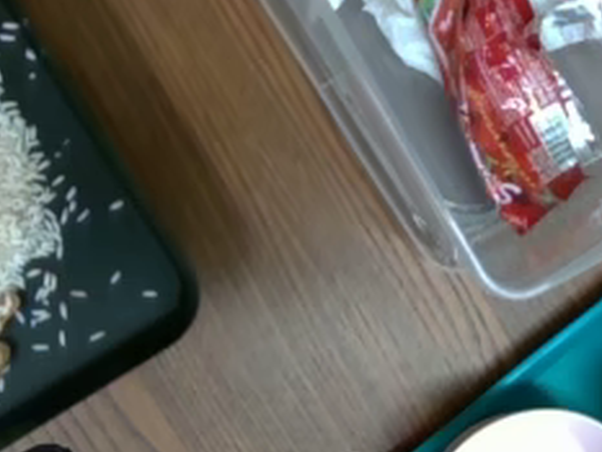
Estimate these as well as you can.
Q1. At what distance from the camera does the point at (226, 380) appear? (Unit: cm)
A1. 42.2

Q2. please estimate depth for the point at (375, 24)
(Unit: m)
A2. 0.416

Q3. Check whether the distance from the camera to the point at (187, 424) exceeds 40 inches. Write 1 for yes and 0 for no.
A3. 0

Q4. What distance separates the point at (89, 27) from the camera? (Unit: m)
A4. 0.414

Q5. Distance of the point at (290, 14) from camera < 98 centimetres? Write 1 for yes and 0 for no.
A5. 1

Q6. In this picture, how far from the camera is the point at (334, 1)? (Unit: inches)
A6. 15.9

